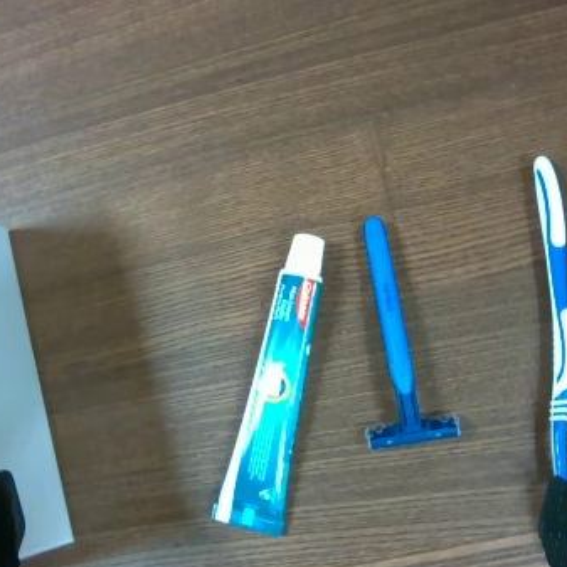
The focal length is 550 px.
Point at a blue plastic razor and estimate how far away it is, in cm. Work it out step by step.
Location: (399, 344)
Endpoints: (383, 224), (415, 442)
Size in pixels = √((415 − 383)² + (442 − 224)²) = 220 px
Physical size ≈ 10.7 cm
Distance = focal length × physical size ÷ size in pixels = 550 × 10.7 ÷ 220 = 26.8 cm
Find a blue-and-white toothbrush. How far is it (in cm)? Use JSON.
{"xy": [556, 303], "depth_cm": 25.4}
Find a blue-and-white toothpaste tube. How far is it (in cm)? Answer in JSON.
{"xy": [270, 413], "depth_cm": 25.8}
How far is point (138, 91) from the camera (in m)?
0.335
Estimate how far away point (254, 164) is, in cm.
30.9
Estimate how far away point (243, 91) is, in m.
0.323
